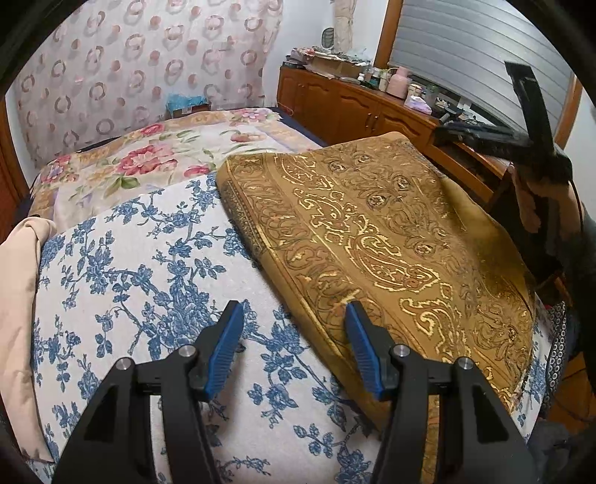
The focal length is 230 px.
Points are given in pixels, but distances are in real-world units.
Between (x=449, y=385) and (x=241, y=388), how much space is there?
113mm

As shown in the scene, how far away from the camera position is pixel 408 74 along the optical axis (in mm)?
1092

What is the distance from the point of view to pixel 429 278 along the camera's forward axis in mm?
150

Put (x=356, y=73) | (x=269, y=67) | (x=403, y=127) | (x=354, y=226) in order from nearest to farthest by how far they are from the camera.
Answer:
(x=354, y=226)
(x=403, y=127)
(x=356, y=73)
(x=269, y=67)

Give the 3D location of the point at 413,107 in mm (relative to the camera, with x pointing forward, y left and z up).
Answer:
(1032, -695, 826)

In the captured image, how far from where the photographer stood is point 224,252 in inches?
7.23

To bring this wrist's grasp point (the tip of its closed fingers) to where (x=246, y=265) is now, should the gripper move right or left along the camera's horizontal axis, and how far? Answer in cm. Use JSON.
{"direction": "left", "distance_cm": 3.8}

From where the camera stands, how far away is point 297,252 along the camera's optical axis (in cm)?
15.7

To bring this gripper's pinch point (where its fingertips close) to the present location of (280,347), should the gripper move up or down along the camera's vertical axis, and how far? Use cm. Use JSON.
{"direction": "down", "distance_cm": 3.0}

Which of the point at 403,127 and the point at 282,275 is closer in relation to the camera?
the point at 282,275

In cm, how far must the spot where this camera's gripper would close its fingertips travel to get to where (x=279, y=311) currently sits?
3.0

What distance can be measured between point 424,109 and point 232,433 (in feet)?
5.009

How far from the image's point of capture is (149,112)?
1.291m

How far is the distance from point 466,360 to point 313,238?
0.129 metres

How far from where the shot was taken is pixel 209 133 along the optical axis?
0.929 m

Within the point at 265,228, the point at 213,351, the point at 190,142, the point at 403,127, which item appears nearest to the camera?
the point at 213,351

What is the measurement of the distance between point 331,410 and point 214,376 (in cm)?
8.8

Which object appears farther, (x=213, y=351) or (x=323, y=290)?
(x=323, y=290)

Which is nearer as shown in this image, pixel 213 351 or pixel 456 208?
pixel 213 351

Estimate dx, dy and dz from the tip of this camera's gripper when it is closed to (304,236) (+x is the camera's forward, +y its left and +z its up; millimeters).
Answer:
(37, -7, 43)

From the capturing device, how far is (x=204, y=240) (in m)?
0.188

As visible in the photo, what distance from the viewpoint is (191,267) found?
16.9 cm

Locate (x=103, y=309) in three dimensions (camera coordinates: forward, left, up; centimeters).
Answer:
(12.8, 15.1, -4.9)

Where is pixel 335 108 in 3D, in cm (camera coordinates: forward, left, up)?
(139.4, -28.1, 99.0)

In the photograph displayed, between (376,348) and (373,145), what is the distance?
0.284 meters

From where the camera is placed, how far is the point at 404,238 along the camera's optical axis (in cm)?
19.2

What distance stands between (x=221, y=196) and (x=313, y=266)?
0.125 metres
